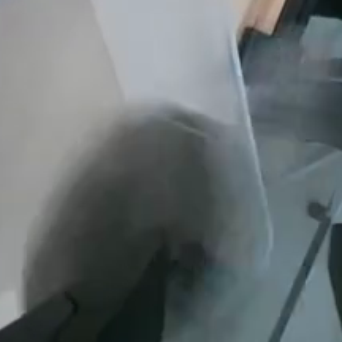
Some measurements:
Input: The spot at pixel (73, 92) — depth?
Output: 19.7 centimeters
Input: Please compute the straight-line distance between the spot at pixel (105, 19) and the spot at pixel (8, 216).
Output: 8.2 centimeters
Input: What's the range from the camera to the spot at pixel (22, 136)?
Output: 19.1 centimeters
